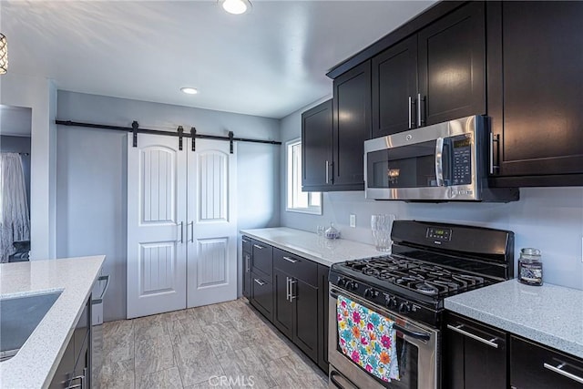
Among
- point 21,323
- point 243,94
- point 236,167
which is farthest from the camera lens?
point 236,167

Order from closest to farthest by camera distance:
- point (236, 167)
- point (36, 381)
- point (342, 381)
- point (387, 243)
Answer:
point (36, 381) → point (342, 381) → point (387, 243) → point (236, 167)

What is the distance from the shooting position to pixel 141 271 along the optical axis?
333cm

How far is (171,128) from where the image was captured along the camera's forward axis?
3.56 meters

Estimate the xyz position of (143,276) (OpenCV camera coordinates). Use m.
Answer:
(-1.68, 0.93, 3.34)

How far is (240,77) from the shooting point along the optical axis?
2.72 metres

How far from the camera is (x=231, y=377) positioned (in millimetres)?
2229

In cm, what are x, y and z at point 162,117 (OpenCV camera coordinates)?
(-154, -92, 352)

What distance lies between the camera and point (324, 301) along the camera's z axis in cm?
214

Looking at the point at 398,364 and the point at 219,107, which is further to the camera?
the point at 219,107

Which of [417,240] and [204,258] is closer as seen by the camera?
[417,240]

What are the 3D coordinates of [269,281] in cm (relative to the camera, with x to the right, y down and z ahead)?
(-23, 90, 303)

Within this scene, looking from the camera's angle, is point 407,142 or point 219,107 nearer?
point 407,142

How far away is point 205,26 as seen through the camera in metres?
1.87

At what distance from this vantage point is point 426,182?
5.54ft

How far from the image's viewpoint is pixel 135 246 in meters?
3.29

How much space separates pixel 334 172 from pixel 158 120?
7.43 feet

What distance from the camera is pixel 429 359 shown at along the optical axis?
132cm

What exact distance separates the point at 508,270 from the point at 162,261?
329 cm

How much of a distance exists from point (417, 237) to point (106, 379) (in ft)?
8.29

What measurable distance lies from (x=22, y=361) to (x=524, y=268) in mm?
2087

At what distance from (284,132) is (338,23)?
7.68 ft

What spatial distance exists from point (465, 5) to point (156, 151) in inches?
124
